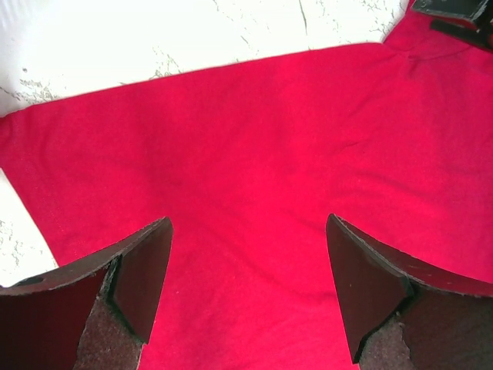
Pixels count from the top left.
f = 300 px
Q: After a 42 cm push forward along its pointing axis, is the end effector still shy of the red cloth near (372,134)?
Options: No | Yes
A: No
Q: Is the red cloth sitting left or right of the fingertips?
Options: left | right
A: right
